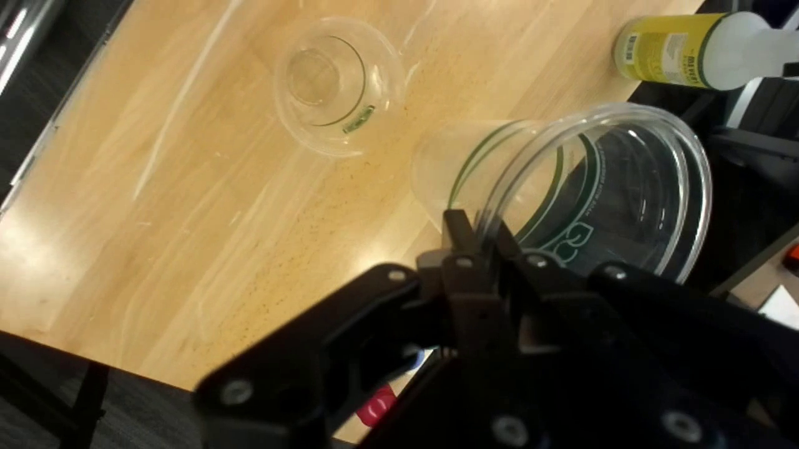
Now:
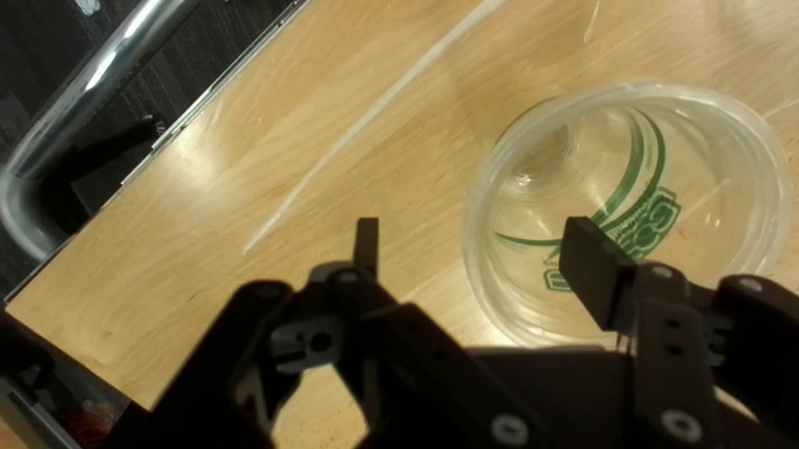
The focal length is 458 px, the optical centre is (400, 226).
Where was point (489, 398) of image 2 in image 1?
on the gripper
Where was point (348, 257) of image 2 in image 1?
[211, 181]
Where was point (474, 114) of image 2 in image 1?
[256, 64]
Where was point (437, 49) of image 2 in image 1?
[219, 29]
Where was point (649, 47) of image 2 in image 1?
[338, 3]
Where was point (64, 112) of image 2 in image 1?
out of view
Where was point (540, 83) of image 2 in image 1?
[288, 36]
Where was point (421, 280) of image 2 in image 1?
[264, 183]
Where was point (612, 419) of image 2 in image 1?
on the gripper
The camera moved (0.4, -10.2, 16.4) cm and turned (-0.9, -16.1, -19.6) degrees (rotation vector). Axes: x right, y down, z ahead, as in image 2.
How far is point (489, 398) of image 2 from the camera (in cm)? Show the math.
Match in image 1: it moves with the camera, so can't triangulate
Estimated depth ~ 7.2 cm
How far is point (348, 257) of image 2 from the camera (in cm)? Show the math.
Match in image 1: (211, 181)
Lens distortion: small
Without the rotation = (211, 181) rotated by (0.9, 16.1, 19.6) degrees = (372, 141)
Parallax in y = 141 - 257 = -116 px
Pixels from centre = 141 - 226 = -85 px
Depth = (focal length * move down - pixels from centre * move ahead) / parallax = (458 * (-10.2) - (-85) * 16.4) / (-116) = (-4671.6 - (-1394)) / (-116) = -3277.6 / (-116) = 28.3 cm
